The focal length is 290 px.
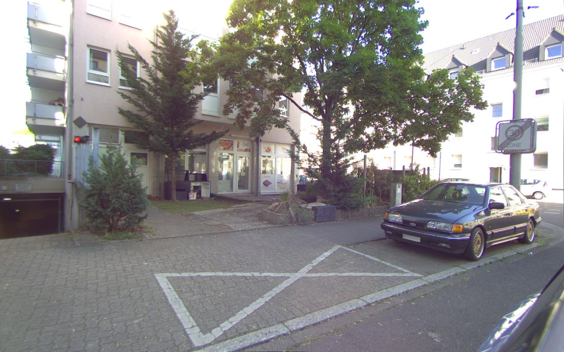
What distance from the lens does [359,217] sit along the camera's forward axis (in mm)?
9135

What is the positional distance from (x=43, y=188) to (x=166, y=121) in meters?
12.0

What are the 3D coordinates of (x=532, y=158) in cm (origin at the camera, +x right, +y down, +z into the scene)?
(2200, -118, 2521)

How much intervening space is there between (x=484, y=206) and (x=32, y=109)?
71.1ft

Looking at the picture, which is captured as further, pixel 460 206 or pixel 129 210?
pixel 129 210

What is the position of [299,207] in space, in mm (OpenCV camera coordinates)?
(624, 977, 8555)

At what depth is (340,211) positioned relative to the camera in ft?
28.8

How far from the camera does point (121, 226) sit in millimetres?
6482

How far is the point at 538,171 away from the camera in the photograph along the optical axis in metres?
24.9

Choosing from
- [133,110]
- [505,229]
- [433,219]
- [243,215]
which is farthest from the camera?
[133,110]

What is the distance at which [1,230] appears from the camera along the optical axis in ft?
67.2

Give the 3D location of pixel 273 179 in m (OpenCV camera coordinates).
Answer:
(-0.27, 0.37, 17.99)

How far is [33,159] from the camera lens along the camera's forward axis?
18971mm

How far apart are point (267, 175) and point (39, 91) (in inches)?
634

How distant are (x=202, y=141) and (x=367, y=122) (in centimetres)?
827

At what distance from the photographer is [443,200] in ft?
20.4

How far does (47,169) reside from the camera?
23733mm

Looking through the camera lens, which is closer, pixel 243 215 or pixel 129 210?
pixel 129 210

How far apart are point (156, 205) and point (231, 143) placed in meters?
6.28

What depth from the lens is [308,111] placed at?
1192 centimetres

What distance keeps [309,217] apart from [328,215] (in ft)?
2.36

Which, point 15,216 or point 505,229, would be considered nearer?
point 505,229

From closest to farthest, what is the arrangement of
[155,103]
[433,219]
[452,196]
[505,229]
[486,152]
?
[433,219] → [505,229] → [452,196] → [155,103] → [486,152]
